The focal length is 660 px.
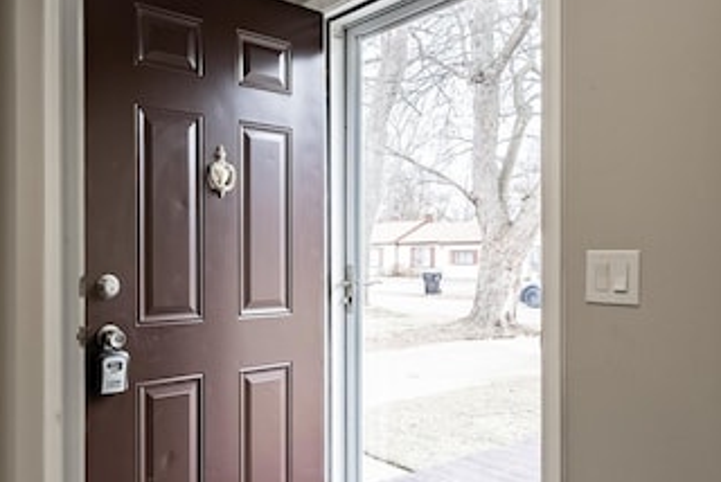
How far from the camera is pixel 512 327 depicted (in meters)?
2.12

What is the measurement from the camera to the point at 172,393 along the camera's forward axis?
198 cm

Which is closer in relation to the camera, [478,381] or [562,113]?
[562,113]

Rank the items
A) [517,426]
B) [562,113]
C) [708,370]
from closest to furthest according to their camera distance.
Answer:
[708,370], [562,113], [517,426]

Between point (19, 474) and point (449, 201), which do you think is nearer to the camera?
point (19, 474)

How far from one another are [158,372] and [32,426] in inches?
15.7

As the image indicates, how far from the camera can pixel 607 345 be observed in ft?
5.36

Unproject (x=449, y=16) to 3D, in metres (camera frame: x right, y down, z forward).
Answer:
(0.29, -0.75, 2.30)

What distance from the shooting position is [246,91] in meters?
2.17

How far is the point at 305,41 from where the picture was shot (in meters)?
2.37

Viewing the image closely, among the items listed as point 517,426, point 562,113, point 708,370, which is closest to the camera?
point 708,370

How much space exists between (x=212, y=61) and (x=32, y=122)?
1.92 feet

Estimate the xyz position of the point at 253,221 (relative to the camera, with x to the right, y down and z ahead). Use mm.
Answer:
(-366, -62, 2188)

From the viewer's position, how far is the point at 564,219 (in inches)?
67.6

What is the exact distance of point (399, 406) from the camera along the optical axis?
2.53m

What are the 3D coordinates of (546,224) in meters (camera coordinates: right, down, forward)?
(0.47, -0.04, 1.76)

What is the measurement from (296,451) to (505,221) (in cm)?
107

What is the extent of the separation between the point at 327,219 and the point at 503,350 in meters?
0.81

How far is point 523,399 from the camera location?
2108 millimetres

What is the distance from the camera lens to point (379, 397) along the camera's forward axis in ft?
8.46

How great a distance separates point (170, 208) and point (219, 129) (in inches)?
12.3

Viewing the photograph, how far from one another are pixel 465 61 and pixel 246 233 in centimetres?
93

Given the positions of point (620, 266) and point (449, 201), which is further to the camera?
point (449, 201)
